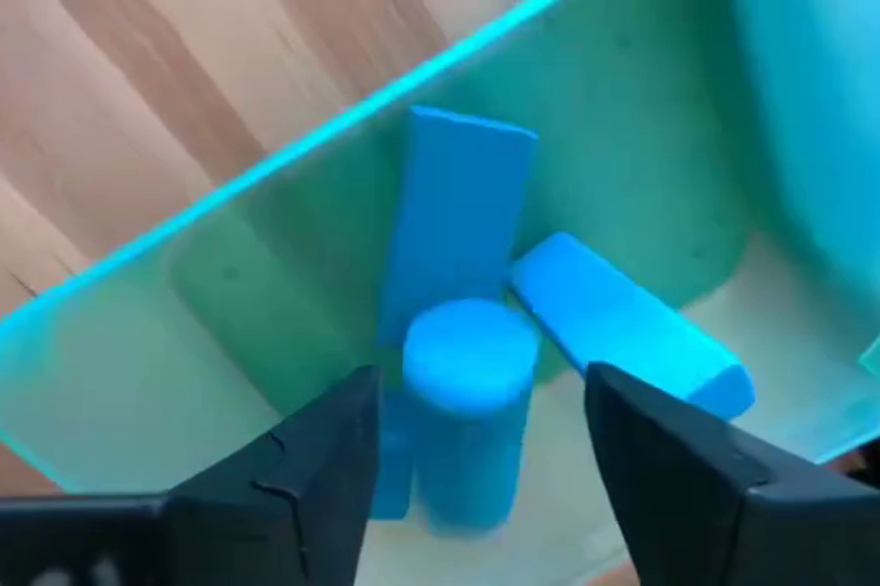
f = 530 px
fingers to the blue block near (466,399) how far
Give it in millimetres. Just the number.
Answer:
7
